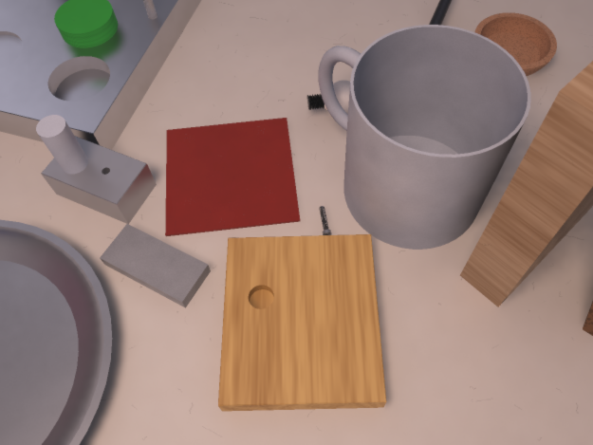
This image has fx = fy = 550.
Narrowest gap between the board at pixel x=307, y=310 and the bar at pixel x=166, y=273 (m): 0.013
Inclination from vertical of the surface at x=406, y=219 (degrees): 1
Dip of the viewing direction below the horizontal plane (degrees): 60
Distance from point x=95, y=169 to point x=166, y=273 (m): 0.092
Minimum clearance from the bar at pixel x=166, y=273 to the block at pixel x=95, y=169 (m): 0.006
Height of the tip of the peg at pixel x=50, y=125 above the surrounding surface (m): 0.040
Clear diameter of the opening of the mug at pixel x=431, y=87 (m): 0.096
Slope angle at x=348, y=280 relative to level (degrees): 0
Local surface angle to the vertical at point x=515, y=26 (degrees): 21
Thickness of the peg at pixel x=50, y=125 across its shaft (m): 0.019
